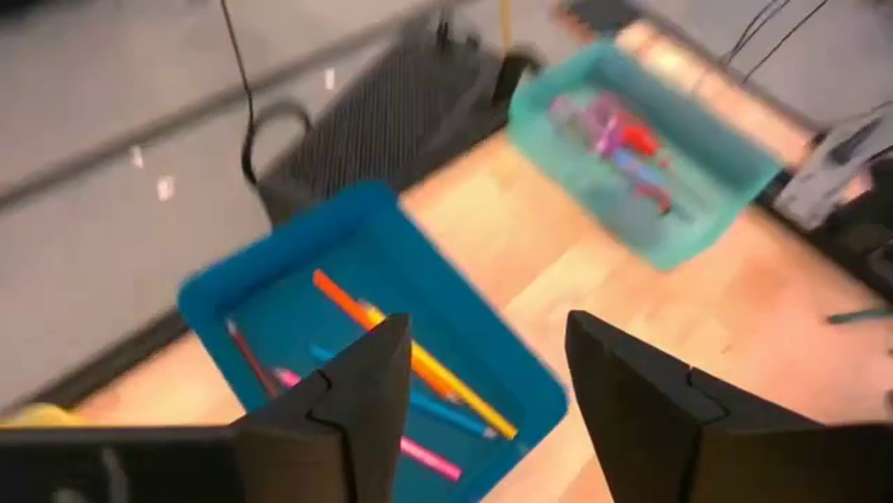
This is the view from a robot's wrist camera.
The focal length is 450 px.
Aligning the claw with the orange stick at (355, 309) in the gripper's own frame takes 96 millimeters to the left and 128 millimeters down.
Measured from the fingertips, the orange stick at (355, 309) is 312 millimeters away.
